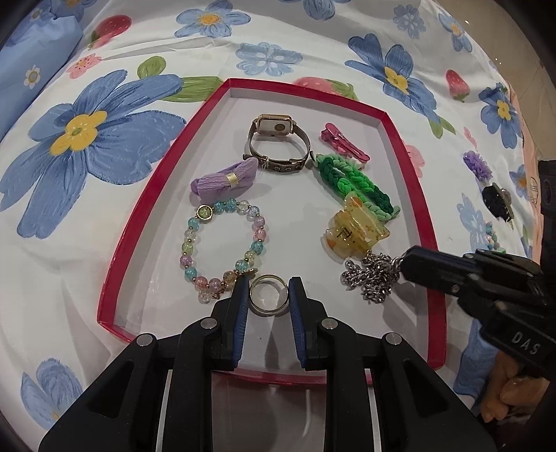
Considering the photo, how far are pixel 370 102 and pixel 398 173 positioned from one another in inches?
6.29

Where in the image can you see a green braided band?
(354, 184)

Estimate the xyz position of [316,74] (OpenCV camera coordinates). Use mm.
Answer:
(77, -246, 273)

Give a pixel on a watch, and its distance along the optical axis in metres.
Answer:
(278, 145), 0.194 metres

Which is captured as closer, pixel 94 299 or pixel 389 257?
pixel 94 299

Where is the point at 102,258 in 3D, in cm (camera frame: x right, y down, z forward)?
(-11.2, 2.0, 11.3)

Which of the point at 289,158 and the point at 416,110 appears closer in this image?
the point at 289,158

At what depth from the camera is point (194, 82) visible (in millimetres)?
224

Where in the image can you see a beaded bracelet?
(222, 247)

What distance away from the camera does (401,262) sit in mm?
112

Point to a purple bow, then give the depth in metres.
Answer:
(226, 179), 0.146 metres

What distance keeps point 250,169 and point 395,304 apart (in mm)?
146

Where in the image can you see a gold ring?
(269,296)

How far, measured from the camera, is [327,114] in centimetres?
23.7

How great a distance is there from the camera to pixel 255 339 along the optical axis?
113 mm

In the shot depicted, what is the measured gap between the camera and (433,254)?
0.10m

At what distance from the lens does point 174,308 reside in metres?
0.11

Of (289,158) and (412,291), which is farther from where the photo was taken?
(289,158)

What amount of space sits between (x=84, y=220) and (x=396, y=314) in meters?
0.24

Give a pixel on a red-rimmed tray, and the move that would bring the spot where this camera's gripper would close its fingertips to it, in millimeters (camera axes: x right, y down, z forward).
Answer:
(145, 222), offset (-82, -39, -3)

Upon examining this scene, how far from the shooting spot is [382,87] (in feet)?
1.00

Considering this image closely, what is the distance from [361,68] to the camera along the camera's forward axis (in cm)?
32.2

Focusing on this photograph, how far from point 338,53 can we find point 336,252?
42.7cm
